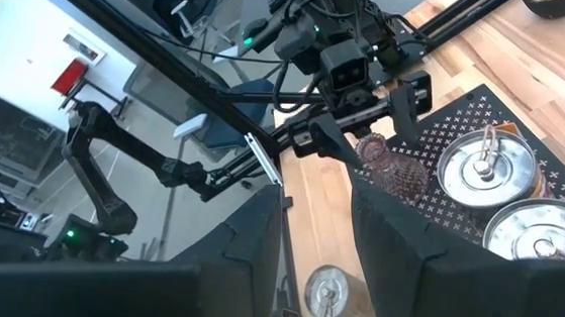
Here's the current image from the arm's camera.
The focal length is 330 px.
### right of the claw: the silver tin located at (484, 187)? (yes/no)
Yes

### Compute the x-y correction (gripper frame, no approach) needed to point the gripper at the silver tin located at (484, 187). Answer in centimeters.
It's 15.7 cm to the right and 7.9 cm down.

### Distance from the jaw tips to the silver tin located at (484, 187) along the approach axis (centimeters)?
It's 14.7 cm.

